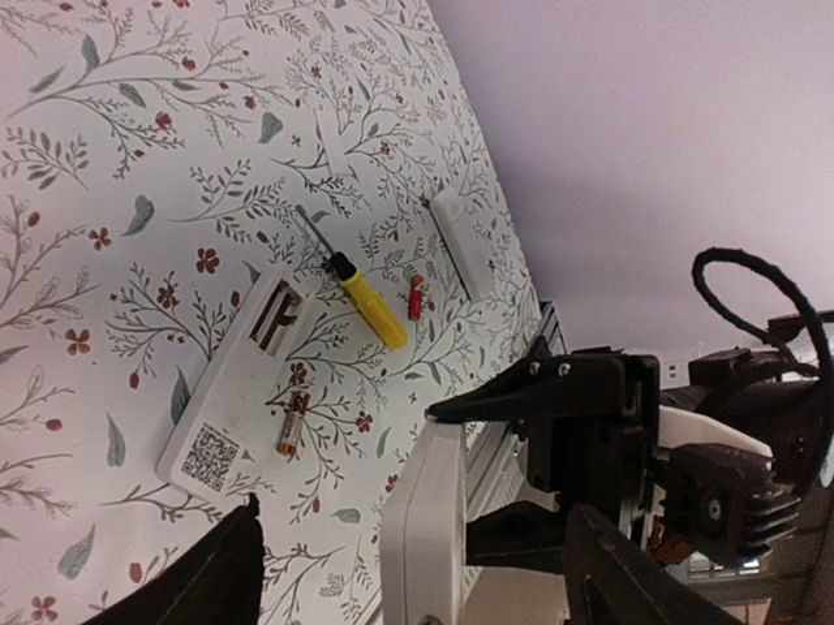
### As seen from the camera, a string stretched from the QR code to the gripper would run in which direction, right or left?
Right.

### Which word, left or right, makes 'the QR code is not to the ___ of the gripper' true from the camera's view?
Right.

